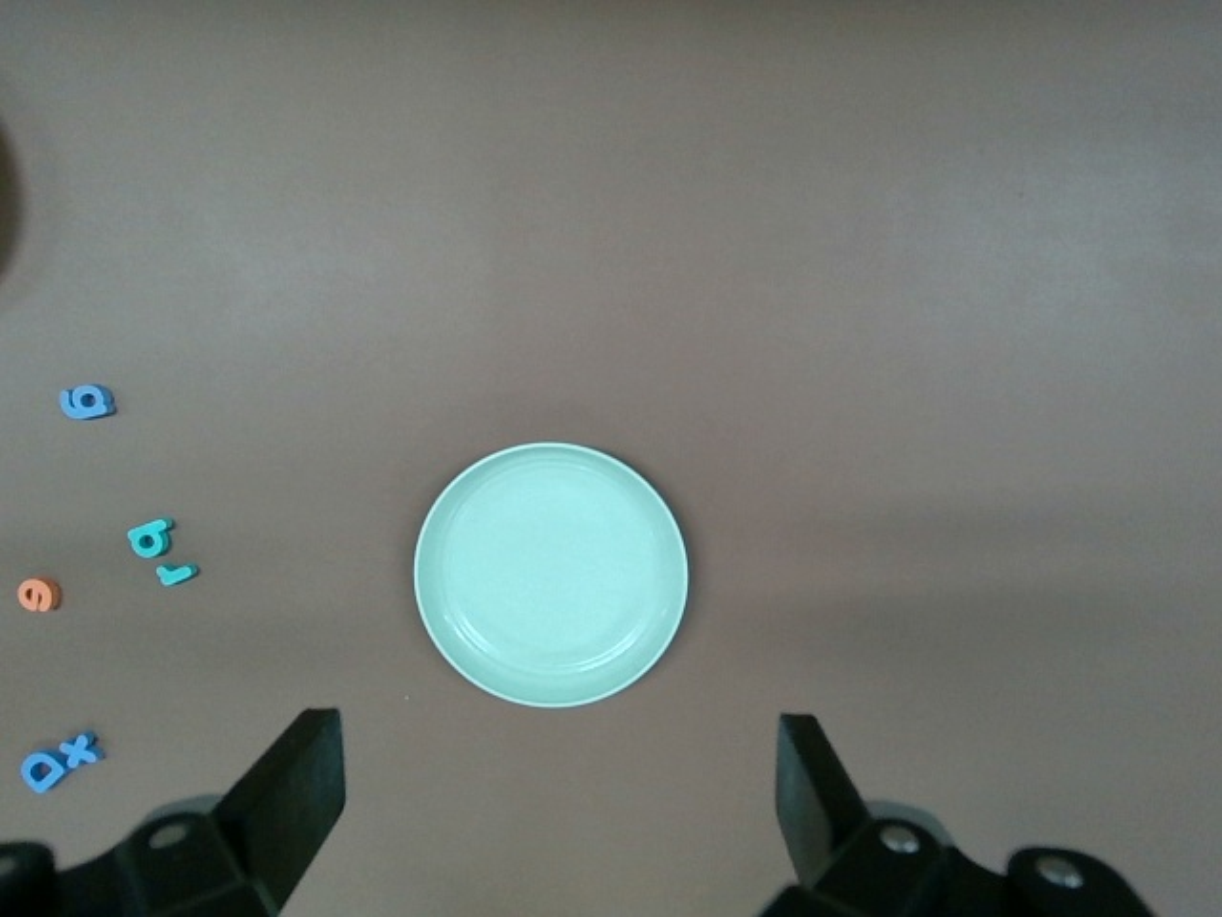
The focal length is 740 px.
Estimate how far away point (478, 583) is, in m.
0.556
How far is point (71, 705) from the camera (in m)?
0.582
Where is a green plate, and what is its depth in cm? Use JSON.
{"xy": [548, 549], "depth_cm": 55.2}
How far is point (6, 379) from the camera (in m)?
0.546
